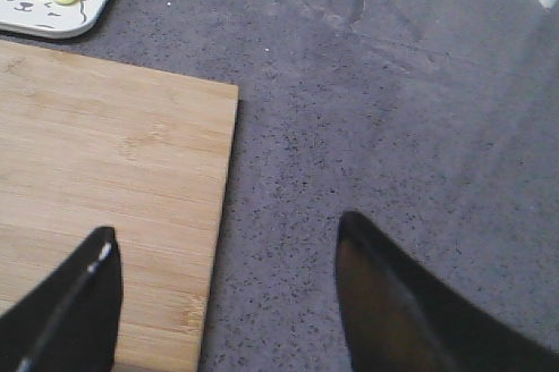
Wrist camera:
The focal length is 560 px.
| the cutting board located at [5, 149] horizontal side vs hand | left |
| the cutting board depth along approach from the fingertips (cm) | 23.3 |
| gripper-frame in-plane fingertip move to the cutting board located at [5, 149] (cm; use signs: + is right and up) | -14.6, -8.2 |
